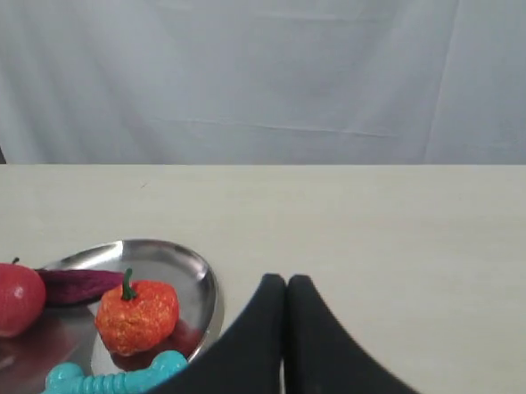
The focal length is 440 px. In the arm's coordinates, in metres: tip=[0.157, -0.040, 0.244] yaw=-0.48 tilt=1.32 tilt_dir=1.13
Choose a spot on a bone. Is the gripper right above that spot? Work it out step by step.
Bone: pixel (103, 388)
Where the gripper would land: below the image
Offset right in the image ~ -0.178 m
Offset up in the image ~ 0.136 m
Image right, in the arm's axes = (cos(yaw), sin(yaw)) = (cos(-0.48), sin(-0.48)) = (0.887, -0.462)
Image up, in the arm's axes = (-sin(yaw), cos(yaw)) = (0.462, 0.887)
Move = offset right * image right + offset up * image up = -0.178 * (0.887, -0.462) + 0.136 * (0.462, 0.887) = (-0.095, 0.203) m
Goal = tip + move = (0.157, -0.040) + (-0.095, 0.203) = (0.062, 0.163) m
Distance to move = sqrt((-0.095)**2 + 0.203**2) = 0.224 m
Lined up (within 0.02 m)? 0.224 >= 0.02, so no
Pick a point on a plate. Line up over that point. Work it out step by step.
Plate: pixel (195, 268)
Where the gripper would land: below the image
Offset right in the image ~ -0.132 m
Offset up in the image ~ 0.305 m
Image right, in the arm's axes = (cos(yaw), sin(yaw)) = (cos(-0.48), sin(-0.48)) = (0.887, -0.462)
Image up, in the arm's axes = (-sin(yaw), cos(yaw)) = (0.462, 0.887)
Move = offset right * image right + offset up * image up = -0.132 * (0.887, -0.462) + 0.305 * (0.462, 0.887) = (0.024, 0.332) m
Goal = tip + move = (0.157, -0.040) + (0.024, 0.332) = (0.181, 0.292) m
Distance to move = sqrt(0.024**2 + 0.332**2) = 0.333 m
Lined up to begin with (within 0.02 m)? 0.333 >= 0.02, so no
